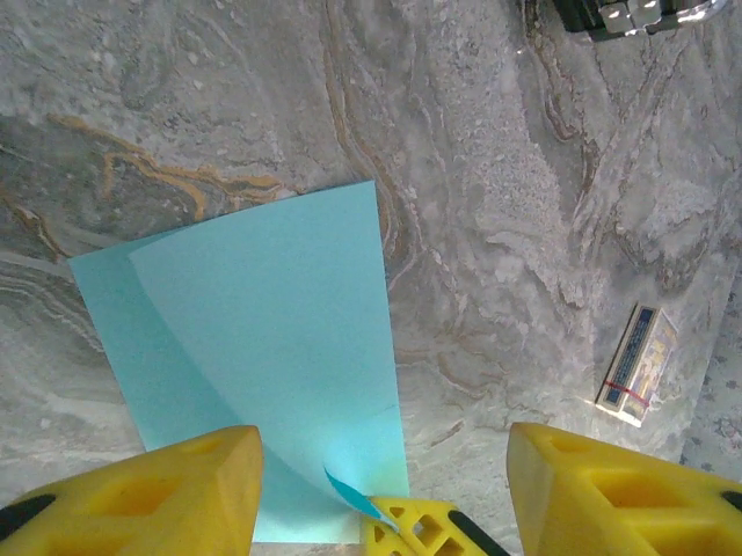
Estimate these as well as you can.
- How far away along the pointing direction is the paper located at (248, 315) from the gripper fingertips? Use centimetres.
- Approx. 6.3 cm.
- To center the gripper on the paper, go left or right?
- Left.
